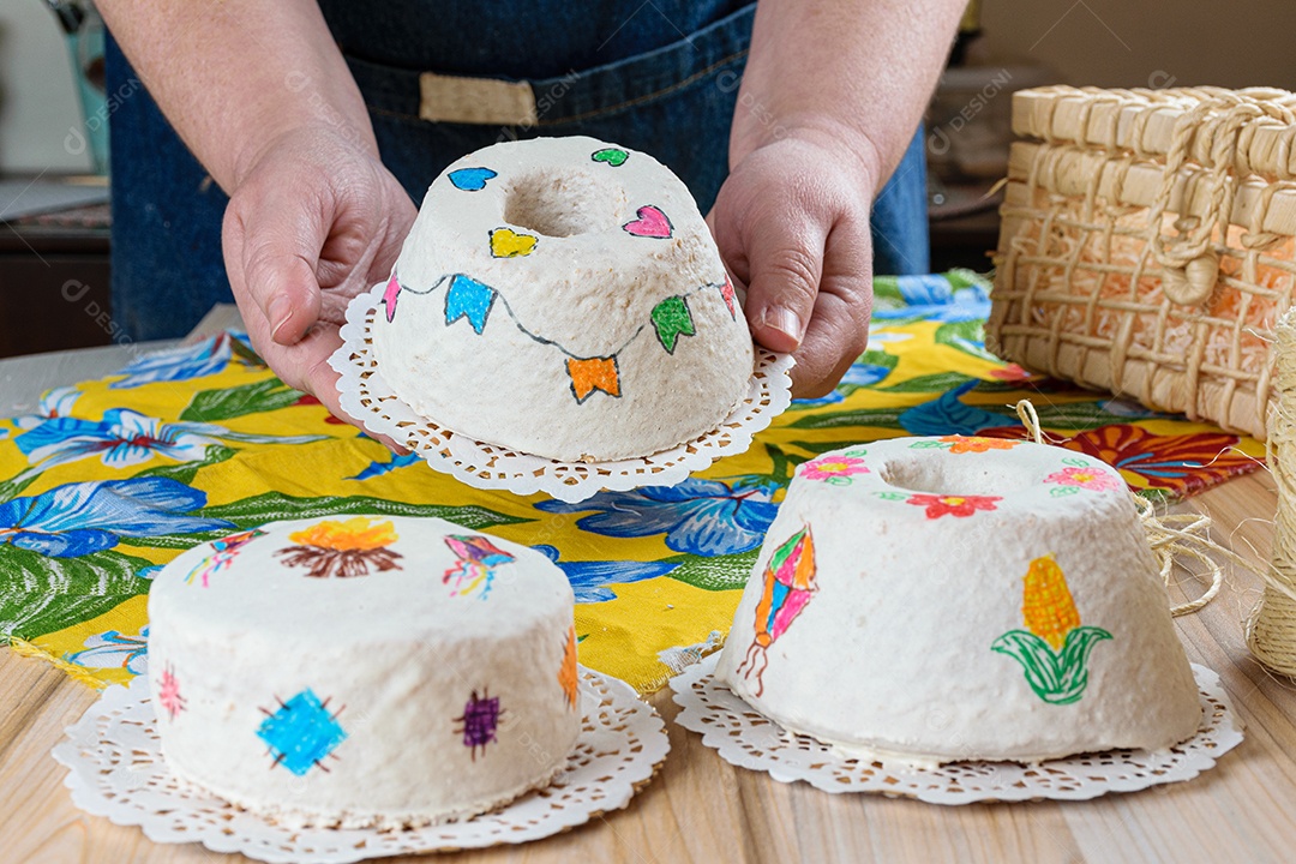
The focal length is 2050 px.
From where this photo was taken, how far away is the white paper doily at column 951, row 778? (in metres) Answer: About 0.862 m from the camera.
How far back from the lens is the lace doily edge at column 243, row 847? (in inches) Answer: Estimated at 31.7 in.
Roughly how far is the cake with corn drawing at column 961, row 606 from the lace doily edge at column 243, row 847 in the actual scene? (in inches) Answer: Close to 12.2 in.
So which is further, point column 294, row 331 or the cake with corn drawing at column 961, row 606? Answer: It's point column 294, row 331.
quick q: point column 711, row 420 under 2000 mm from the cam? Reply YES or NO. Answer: YES.
